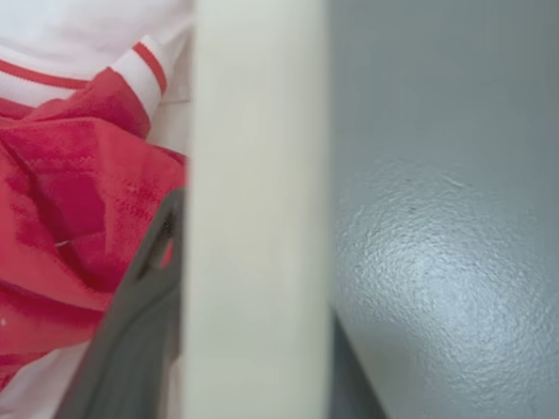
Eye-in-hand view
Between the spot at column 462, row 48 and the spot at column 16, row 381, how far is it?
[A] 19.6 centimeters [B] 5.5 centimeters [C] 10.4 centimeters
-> A
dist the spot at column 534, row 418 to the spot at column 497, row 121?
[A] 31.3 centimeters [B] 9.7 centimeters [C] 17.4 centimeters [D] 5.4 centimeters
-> B
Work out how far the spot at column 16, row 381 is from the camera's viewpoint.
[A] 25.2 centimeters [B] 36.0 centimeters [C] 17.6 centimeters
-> C
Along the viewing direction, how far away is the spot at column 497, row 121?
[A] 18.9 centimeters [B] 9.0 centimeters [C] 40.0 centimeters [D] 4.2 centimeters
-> A
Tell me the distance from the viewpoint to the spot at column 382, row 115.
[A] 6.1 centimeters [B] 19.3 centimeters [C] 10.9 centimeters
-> B
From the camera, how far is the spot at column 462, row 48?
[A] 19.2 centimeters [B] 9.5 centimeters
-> A
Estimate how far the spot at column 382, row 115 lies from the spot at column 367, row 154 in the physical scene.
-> 1.5 centimeters
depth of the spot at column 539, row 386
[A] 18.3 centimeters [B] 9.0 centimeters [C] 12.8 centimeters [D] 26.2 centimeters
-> A
